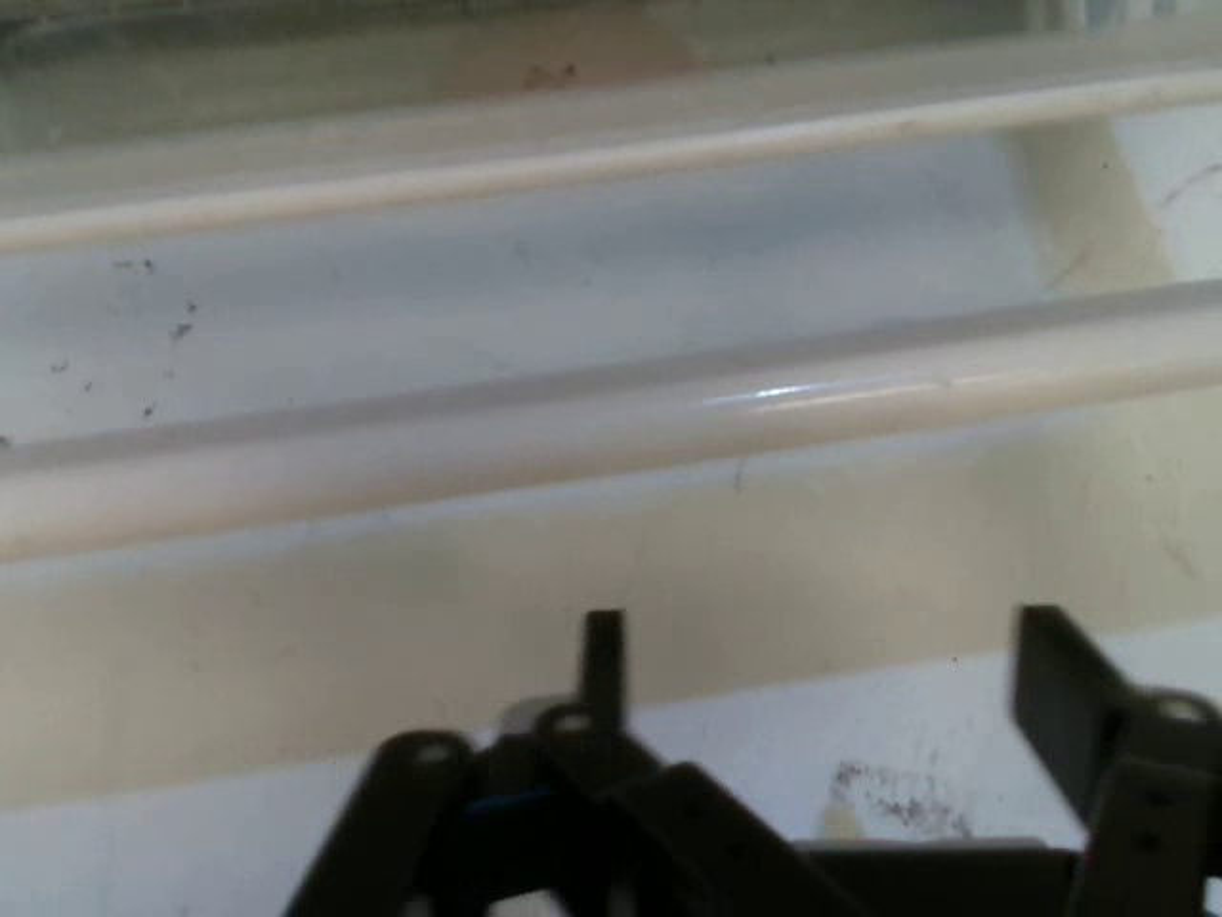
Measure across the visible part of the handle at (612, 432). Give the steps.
Actual size ≈ 2.0 cm
Edges: (604, 372), (618, 472)
Size in pixels = √((618 - 604)² + (472 - 372)²) = 101 px
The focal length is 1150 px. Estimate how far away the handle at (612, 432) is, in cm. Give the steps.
Depth = focal length × actual size / size in pixels = 1150 × 2.0 / 101 = 22.8 cm
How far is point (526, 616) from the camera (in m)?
0.297
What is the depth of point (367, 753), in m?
0.279
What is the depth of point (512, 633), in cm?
29.5
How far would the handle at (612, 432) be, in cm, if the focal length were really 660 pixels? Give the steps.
Depth = focal length × actual size / size in pixels = 660 × 2.0 / 101 = 13.1 cm
